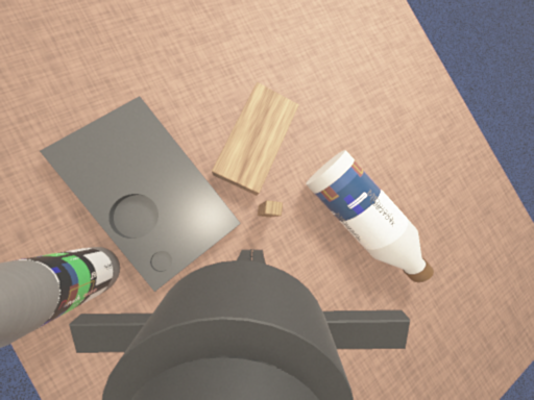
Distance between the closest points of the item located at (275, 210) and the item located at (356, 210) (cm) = 4.7 centimetres
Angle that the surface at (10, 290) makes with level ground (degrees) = 65°
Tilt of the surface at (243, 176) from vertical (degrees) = 90°
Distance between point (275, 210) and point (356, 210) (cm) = 9.4 centimetres
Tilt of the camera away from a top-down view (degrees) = 13°
